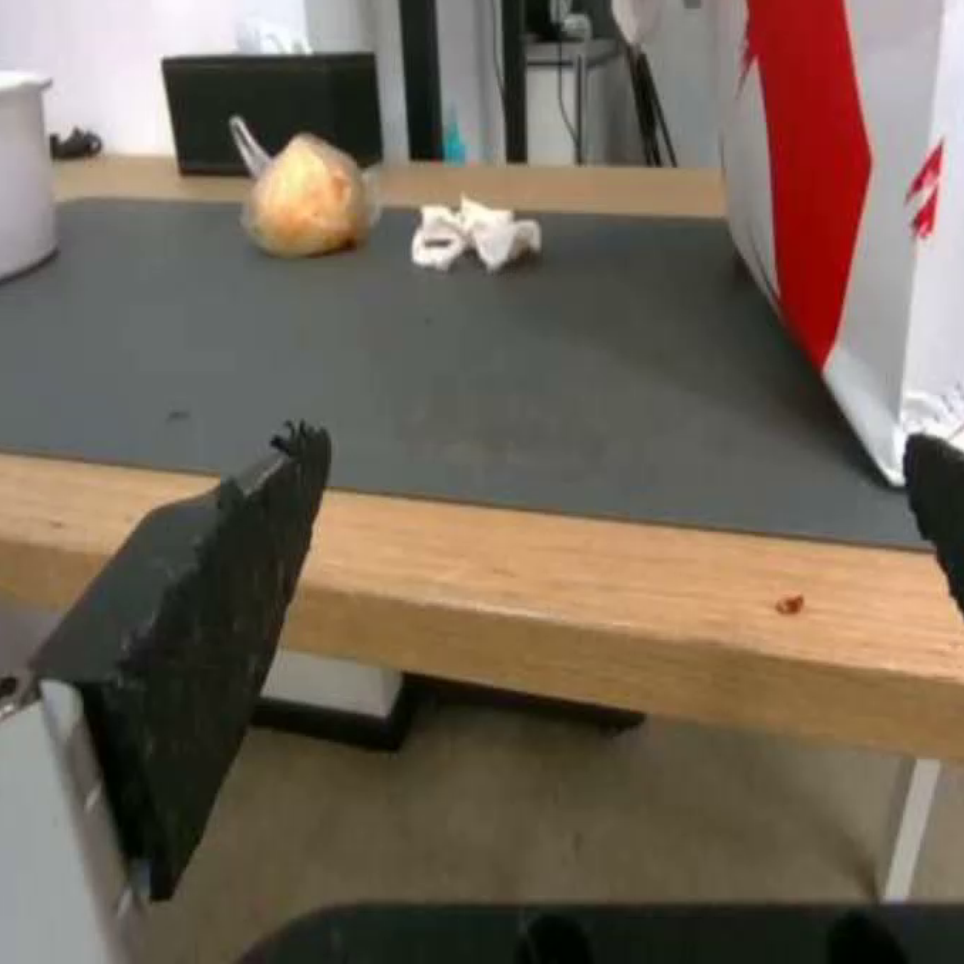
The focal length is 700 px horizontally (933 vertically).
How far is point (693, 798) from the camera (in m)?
1.116
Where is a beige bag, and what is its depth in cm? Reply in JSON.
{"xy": [313, 205], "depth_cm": 49.3}
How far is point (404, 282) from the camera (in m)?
0.468
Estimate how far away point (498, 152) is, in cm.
162.1
